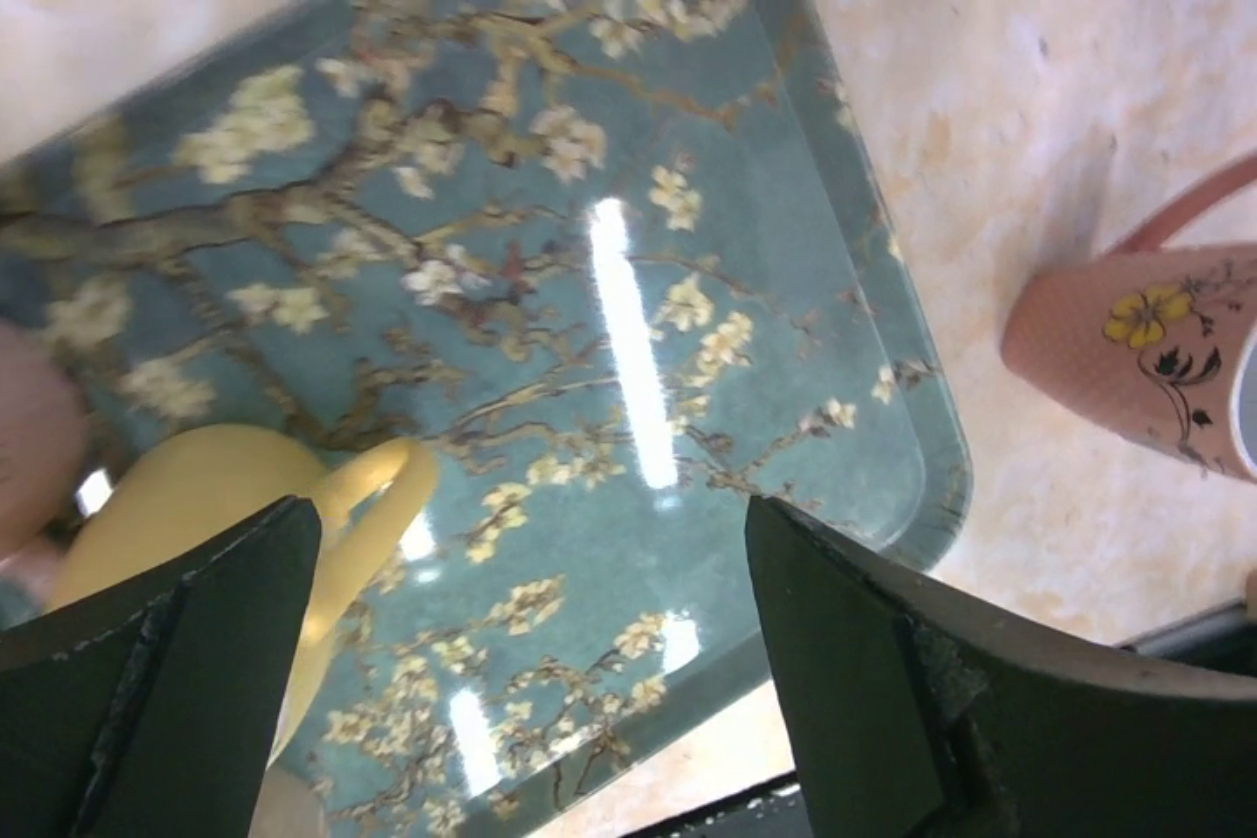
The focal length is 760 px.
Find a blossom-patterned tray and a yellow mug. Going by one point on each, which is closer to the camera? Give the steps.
Blossom-patterned tray: at (487, 226), depth ~ 26.3 cm
Yellow mug: at (220, 470), depth ~ 23.0 cm
Compare the depths: 23.0 < 26.3
Closer to the camera: yellow mug
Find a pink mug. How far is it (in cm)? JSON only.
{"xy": [1130, 330], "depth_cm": 26.2}
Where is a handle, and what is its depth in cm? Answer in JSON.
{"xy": [395, 467], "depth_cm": 23.5}
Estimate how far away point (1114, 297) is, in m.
0.274
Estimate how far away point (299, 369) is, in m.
0.260
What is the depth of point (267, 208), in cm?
24.6
